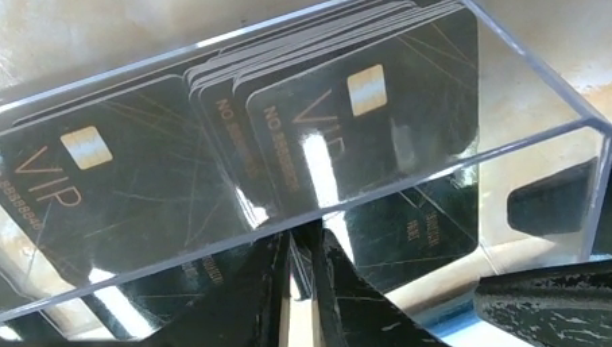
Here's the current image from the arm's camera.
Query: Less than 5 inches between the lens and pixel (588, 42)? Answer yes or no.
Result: no
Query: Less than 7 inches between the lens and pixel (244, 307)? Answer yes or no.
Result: yes
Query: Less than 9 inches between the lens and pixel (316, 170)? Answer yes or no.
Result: yes
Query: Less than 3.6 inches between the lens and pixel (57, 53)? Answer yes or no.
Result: no
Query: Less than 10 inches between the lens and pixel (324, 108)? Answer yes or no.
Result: yes
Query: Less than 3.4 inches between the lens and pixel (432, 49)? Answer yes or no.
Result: no
